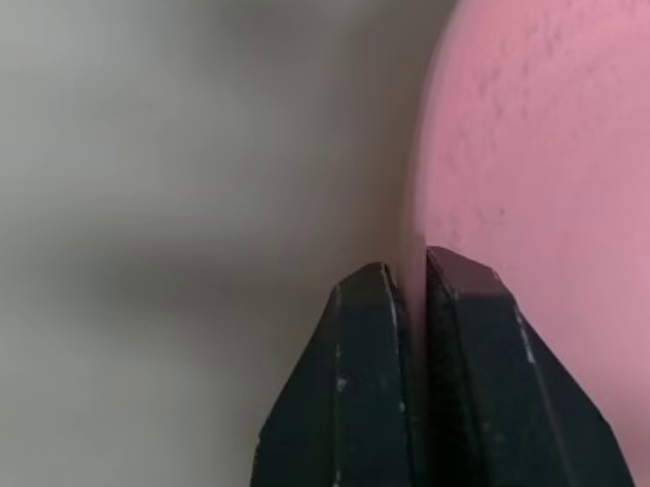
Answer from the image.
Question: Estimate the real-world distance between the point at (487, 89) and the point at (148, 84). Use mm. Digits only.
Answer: 65

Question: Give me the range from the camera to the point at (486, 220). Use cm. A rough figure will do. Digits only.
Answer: 12

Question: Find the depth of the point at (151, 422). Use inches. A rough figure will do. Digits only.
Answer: 5

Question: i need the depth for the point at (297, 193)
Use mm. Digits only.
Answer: 130

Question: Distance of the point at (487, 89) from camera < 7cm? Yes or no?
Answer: No.

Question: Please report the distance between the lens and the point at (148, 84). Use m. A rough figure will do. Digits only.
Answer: 0.13

